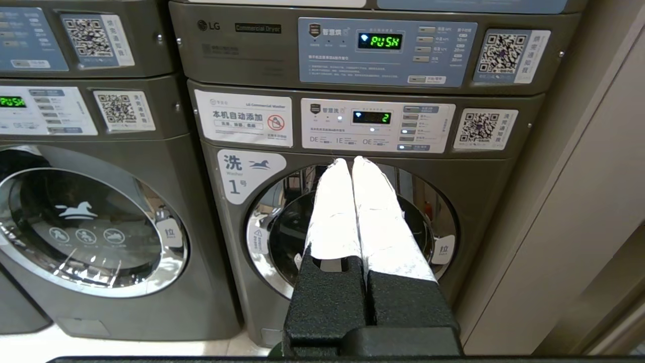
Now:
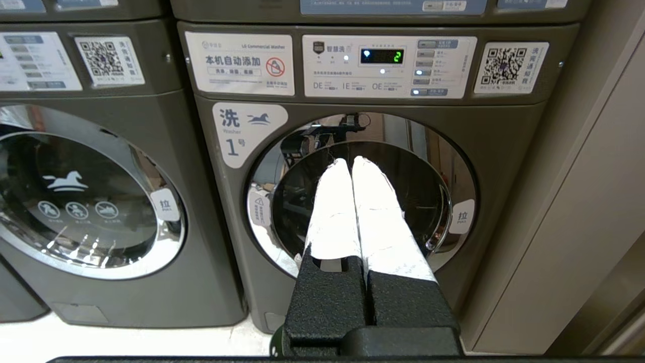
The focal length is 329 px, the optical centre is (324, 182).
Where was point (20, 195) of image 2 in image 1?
[33, 223]
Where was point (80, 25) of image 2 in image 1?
[99, 81]
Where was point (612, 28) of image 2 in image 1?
[573, 99]
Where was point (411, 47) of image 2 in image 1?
[397, 111]
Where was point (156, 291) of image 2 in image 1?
[158, 308]
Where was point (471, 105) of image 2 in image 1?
[451, 158]
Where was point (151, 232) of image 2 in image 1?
[155, 256]
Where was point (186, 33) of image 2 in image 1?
[195, 90]
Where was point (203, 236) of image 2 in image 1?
[204, 261]
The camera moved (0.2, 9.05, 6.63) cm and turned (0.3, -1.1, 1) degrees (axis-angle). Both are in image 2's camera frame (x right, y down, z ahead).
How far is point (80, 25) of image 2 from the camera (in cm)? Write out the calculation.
Same point in image 1: (99, 81)
Lens distortion: small
Corrected for the turn = (99, 81) rotated by (-0.3, 1.1, -1) degrees = (107, 88)
Parallax in y = 88 - 25 = 63 px
Pixels from centre = 88 - 182 = -94 px
Depth = (focal length * move down - pixels from centre * move ahead) / parallax = (329 * 9.05 - (-94) * 6.63) / 63 = (2977.45 - (-623.22)) / 63 = 3600.67 / 63 = 57.2 cm
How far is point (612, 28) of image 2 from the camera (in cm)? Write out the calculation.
Same point in image 1: (573, 99)
Lens distortion: small
Corrected for the turn = (573, 99) rotated by (-0.3, 1.1, -1) degrees = (581, 95)
Parallax in y = 95 - 28 = 67 px
Pixels from centre = 95 - 182 = -87 px
Depth = (focal length * move down - pixels from centre * move ahead) / parallax = (329 * 9.05 - (-87) * 6.63) / 67 = (2977.45 - (-576.81)) / 67 = 3554.26 / 67 = 53.0 cm
